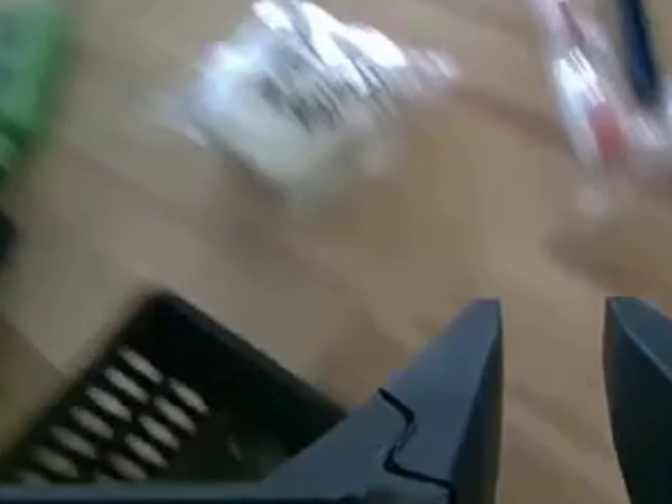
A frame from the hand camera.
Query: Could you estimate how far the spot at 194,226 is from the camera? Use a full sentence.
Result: From the viewpoint of this photo, the spot at 194,226 is 32.2 centimeters away.
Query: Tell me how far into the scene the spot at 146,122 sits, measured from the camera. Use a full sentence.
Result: The spot at 146,122 has a depth from the camera of 36.4 centimeters.
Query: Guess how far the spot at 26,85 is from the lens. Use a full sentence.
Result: The camera is separated from the spot at 26,85 by 37.8 centimeters.
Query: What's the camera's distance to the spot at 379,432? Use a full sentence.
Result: The estimated depth of the spot at 379,432 from the camera is 6.7 centimeters.
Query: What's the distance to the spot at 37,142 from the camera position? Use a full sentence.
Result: The z-distance from the camera to the spot at 37,142 is 38.1 centimeters.
